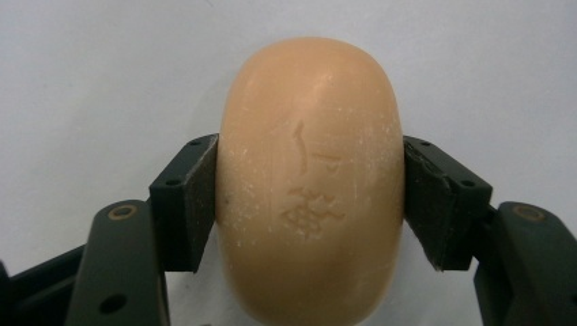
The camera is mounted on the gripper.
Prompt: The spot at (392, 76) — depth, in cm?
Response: roughly 11.8 cm

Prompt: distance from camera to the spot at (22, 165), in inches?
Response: roughly 4.4 in

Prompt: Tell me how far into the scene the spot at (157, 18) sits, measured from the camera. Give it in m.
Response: roughly 0.118 m

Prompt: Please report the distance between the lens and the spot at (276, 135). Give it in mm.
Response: roughly 77 mm

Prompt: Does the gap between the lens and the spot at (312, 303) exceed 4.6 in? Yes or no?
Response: no

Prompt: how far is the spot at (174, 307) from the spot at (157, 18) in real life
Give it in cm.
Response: roughly 11.3 cm

